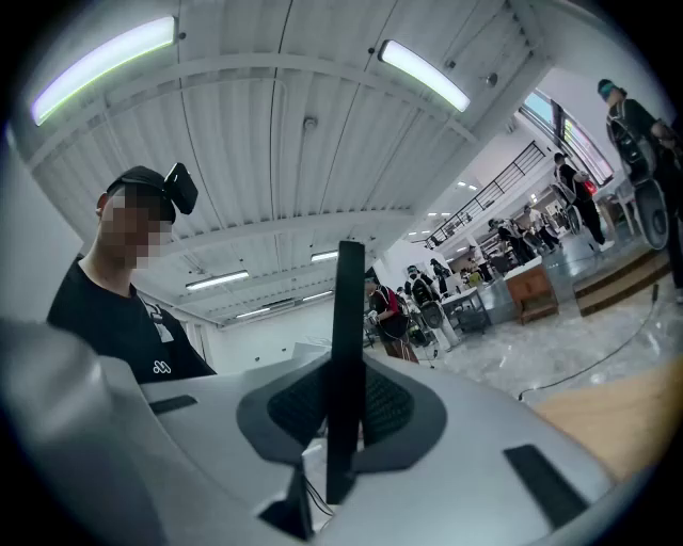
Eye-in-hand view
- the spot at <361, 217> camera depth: 2.8 meters
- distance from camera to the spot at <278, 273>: 3.8 meters
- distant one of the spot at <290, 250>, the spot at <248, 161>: The spot at <290, 250>
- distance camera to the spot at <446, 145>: 1.9 meters
